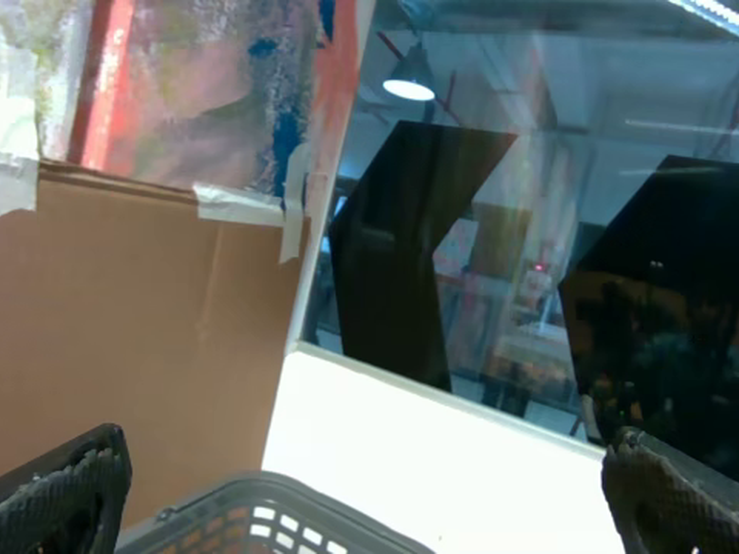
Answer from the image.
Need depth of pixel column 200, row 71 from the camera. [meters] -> 0.601 m
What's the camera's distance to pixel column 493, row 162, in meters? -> 0.805 m
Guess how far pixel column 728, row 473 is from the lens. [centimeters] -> 65.2 cm
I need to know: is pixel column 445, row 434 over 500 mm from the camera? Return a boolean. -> True
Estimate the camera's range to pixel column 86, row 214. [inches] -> 20.1 in
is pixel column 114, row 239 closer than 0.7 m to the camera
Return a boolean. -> True
